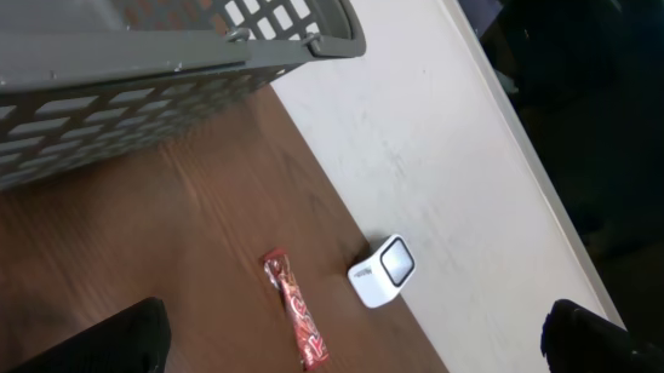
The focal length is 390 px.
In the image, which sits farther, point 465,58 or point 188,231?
point 465,58

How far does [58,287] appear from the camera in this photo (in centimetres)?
34.0

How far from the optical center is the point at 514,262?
2.523ft

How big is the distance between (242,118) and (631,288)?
2.733 feet

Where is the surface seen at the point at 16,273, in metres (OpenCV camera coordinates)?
(-0.247, 0.068, 0.321)

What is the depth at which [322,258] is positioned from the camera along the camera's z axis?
0.673 metres

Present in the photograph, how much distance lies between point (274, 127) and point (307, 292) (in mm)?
305

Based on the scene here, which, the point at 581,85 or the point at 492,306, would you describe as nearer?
the point at 581,85

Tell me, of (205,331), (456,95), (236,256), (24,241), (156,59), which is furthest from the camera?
(456,95)

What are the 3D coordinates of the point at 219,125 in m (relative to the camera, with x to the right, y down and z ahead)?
(-0.168, -0.092, 0.602)

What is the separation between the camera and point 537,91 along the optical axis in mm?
704

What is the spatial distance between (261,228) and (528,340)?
63.3cm

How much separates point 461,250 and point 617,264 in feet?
1.037

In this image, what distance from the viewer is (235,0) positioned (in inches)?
17.04

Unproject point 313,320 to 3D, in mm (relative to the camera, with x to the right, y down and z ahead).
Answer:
(-27, 196, 582)

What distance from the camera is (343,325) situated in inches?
25.28

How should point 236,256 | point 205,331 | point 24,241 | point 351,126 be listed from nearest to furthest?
point 24,241, point 205,331, point 236,256, point 351,126

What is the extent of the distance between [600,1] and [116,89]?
763 mm

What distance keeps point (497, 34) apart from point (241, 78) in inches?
22.54

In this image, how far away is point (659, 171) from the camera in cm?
69.0

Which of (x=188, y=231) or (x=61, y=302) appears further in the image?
(x=188, y=231)

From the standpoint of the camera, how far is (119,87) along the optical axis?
190mm

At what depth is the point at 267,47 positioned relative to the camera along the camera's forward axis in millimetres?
220
